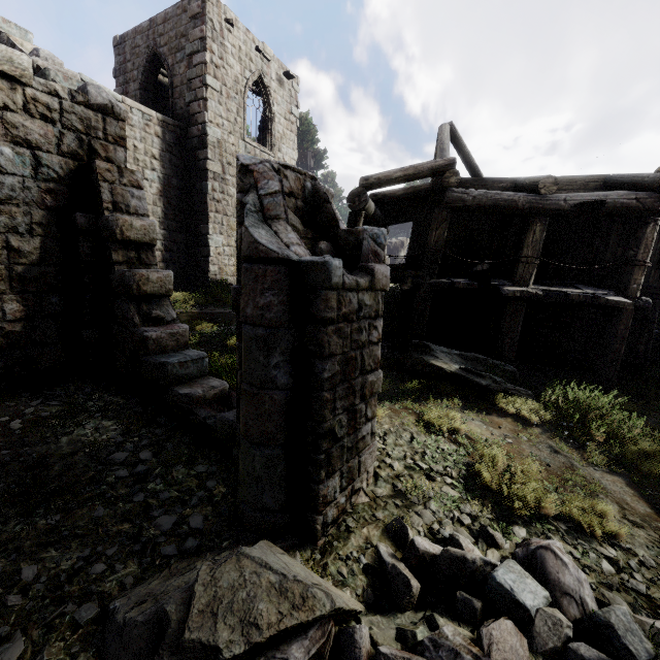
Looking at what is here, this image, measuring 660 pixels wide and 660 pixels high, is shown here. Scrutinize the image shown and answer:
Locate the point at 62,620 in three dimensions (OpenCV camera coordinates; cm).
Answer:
(-213, 231, 263)

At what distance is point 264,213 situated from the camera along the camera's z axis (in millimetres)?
3432

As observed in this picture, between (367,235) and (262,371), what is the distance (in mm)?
2038

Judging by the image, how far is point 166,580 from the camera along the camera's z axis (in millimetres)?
2955

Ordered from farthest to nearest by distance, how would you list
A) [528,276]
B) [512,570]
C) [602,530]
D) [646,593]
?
[528,276] → [602,530] → [646,593] → [512,570]

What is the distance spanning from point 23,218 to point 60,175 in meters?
0.98

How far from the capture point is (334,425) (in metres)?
3.48

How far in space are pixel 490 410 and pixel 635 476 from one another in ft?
7.67

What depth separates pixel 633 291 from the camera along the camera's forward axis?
302 inches

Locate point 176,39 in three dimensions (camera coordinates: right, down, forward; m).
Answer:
(-6.00, -11.38, 12.94)

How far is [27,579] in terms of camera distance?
9.39 ft

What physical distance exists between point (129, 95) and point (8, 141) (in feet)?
41.4

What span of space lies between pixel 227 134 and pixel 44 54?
22.5ft

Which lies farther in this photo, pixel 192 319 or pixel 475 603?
pixel 192 319

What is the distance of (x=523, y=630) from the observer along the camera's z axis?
2.61 m

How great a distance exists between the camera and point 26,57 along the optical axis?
5215 mm

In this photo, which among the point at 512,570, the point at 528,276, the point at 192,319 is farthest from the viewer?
the point at 192,319

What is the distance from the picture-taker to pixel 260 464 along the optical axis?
133 inches

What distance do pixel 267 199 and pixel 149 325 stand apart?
362 cm

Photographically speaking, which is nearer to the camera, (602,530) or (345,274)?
(345,274)

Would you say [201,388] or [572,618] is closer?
[572,618]

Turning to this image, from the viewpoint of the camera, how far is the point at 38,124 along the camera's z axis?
18.0 feet

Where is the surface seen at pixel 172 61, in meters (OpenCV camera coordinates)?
(-6.28, -10.72, 13.17)
